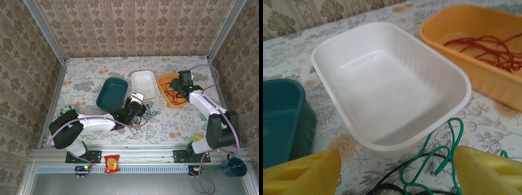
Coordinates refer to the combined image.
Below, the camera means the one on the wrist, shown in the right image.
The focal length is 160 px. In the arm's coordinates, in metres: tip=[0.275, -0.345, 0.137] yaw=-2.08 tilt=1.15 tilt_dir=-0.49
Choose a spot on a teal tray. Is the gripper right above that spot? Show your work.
Teal tray: pixel (279, 113)
Spot straight below the gripper: (401, 191)
Error right in the image ≈ -0.199 m
Error up in the image ≈ 0.113 m
Image right, in the arm's axes = (cos(yaw), sin(yaw)) = (cos(-2.08), sin(-2.08)) = (-0.487, -0.873)
Image up, in the arm's axes = (-sin(yaw), cos(yaw)) = (0.873, -0.487)
Move = error right × image right + error up × image up = -0.199 × (-0.487, -0.873) + 0.113 × (0.873, -0.487) = (0.196, 0.119) m
Target = tip + move = (0.275, -0.345) + (0.196, 0.119) = (0.471, -0.226) m
Distance to move = √(0.196² + 0.119²) = 0.229 m
Lined up (within 0.02 m)? 0.229 ≥ 0.02, so no
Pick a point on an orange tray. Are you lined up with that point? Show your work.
Orange tray: pixel (453, 36)
Spot straight below the gripper: (401, 191)
Error right in the image ≈ 0.132 m
Error up in the image ≈ 0.306 m
Image right, in the arm's axes = (cos(yaw), sin(yaw)) = (cos(-2.08), sin(-2.08)) = (-0.487, -0.873)
Image up, in the arm's axes = (-sin(yaw), cos(yaw)) = (0.873, -0.487)
Move = error right × image right + error up × image up = 0.132 × (-0.487, -0.873) + 0.306 × (0.873, -0.487) = (0.203, -0.264) m
Target = tip + move = (0.275, -0.345) + (0.203, -0.264) = (0.478, -0.609) m
Distance to move = √(0.203² + (-0.264)²) = 0.333 m
Lined up (within 0.02 m)? 0.333 ≥ 0.02, so no
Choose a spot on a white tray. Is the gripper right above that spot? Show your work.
White tray: pixel (384, 81)
Spot straight below the gripper: (401, 191)
Error right in the image ≈ -0.026 m
Error up in the image ≈ 0.179 m
Image right, in the arm's axes = (cos(yaw), sin(yaw)) = (cos(-2.08), sin(-2.08)) = (-0.487, -0.873)
Image up, in the arm's axes = (-sin(yaw), cos(yaw)) = (0.873, -0.487)
Move = error right × image right + error up × image up = -0.026 × (-0.487, -0.873) + 0.179 × (0.873, -0.487) = (0.169, -0.064) m
Target = tip + move = (0.275, -0.345) + (0.169, -0.064) = (0.444, -0.409) m
Distance to move = √(0.169² + (-0.064)²) = 0.181 m
Lined up (within 0.02 m)? 0.181 ≥ 0.02, so no
